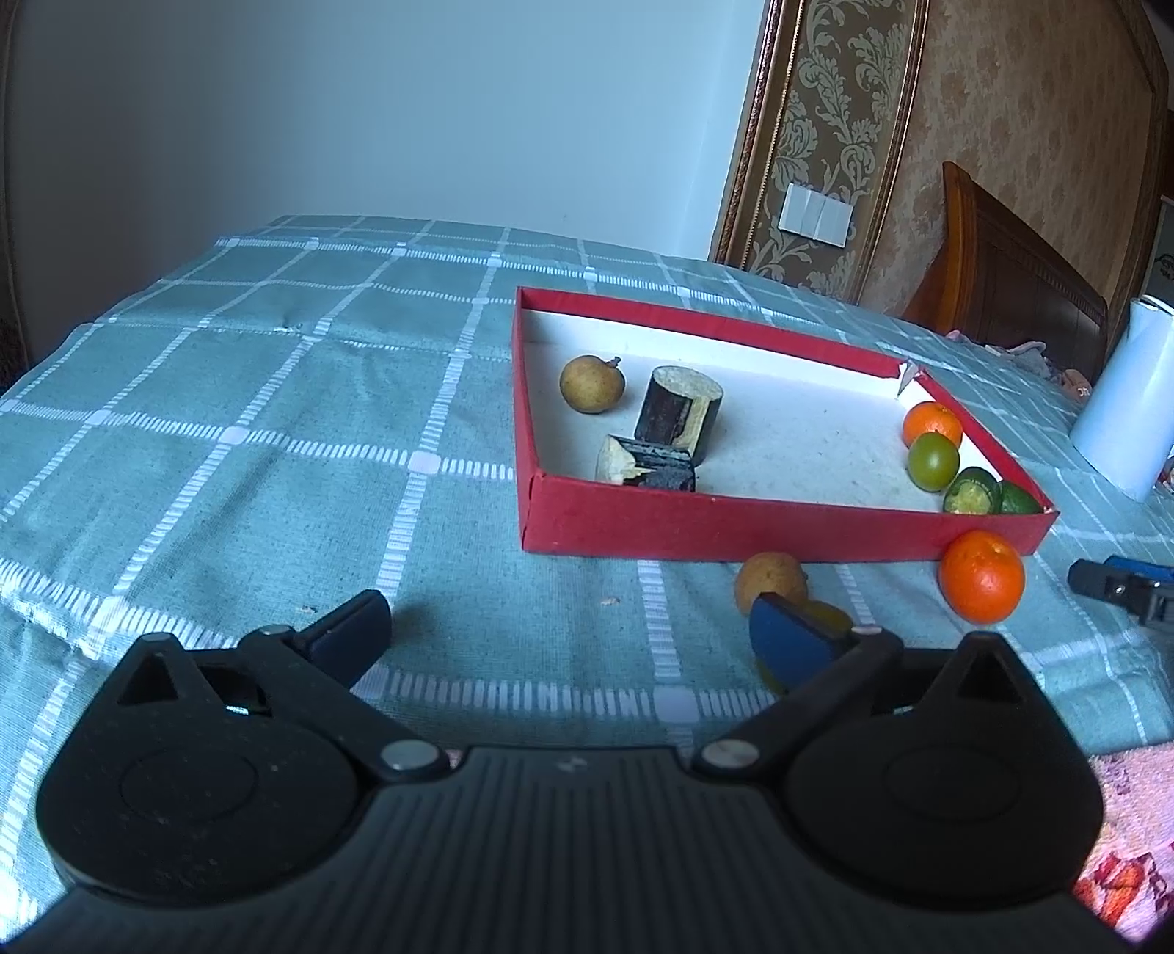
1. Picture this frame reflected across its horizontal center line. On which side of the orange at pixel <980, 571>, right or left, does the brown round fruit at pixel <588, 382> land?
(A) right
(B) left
B
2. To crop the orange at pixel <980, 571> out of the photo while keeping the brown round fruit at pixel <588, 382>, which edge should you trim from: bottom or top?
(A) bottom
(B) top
A
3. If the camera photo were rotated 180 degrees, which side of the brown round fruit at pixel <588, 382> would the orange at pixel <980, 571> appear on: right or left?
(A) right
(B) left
B
